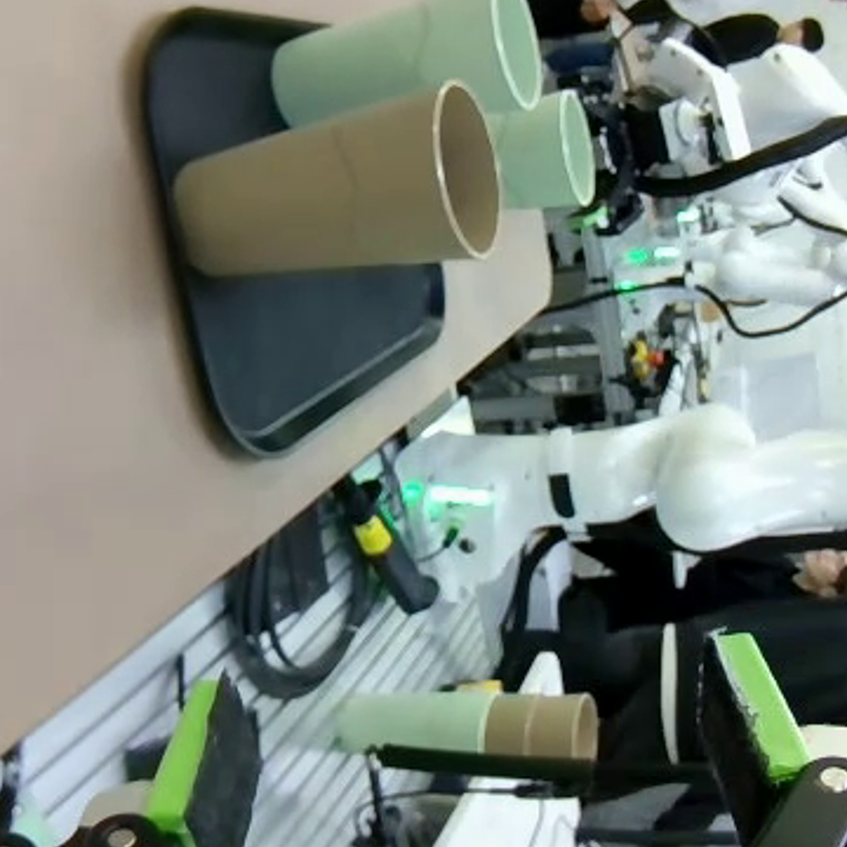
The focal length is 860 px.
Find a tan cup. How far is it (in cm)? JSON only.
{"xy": [391, 182], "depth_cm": 37.4}
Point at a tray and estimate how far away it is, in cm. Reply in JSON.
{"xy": [285, 347], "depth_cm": 52.8}
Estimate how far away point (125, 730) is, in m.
0.547
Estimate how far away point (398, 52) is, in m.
0.484
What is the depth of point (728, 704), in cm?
10.8
